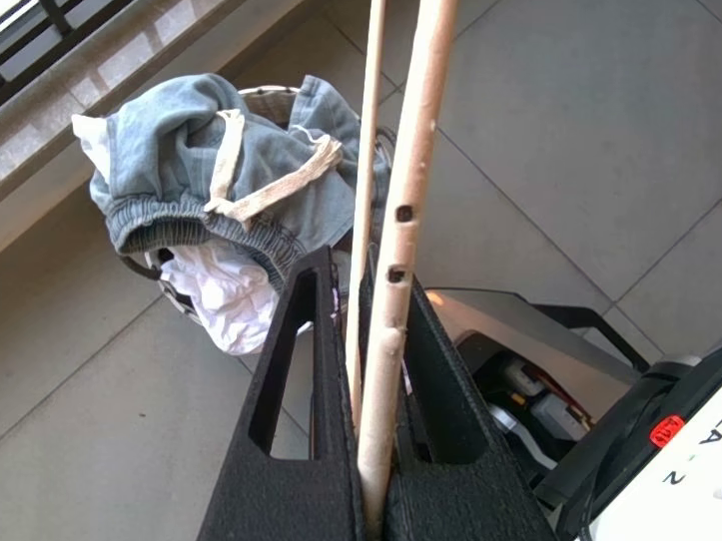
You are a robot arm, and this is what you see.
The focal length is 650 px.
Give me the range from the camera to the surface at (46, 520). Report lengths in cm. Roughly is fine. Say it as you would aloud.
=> One hundred fourteen centimetres
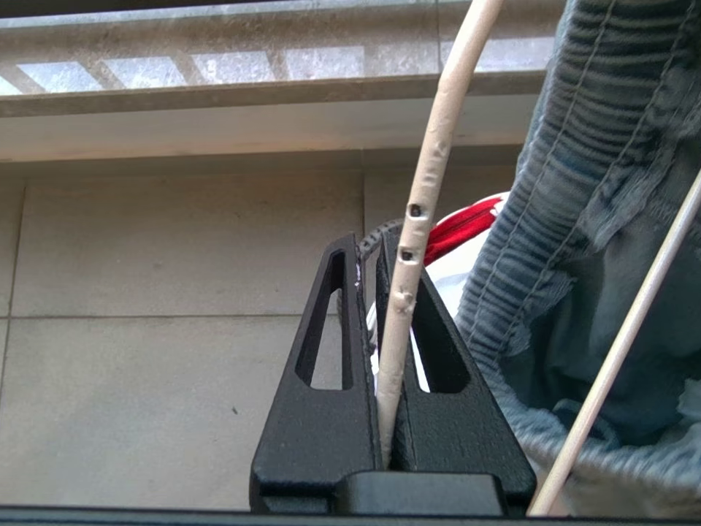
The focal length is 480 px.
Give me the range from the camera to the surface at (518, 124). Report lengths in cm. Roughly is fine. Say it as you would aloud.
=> Sixty-seven centimetres
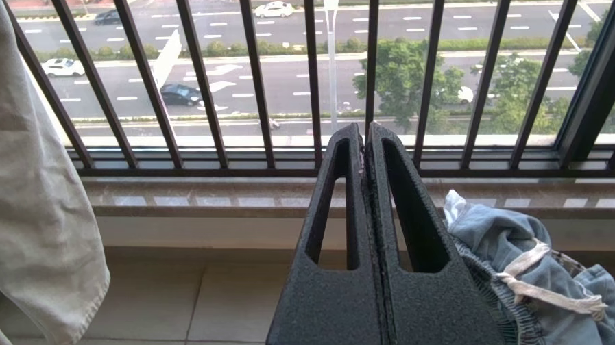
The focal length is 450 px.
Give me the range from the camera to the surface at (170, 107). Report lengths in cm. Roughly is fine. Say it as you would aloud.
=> One hundred thirteen centimetres
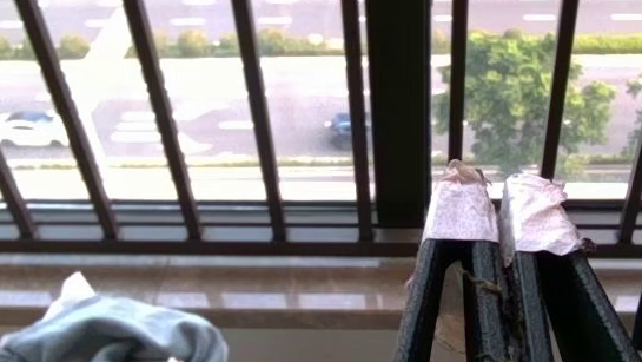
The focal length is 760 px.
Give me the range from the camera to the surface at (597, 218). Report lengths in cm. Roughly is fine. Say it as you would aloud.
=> One hundred ten centimetres
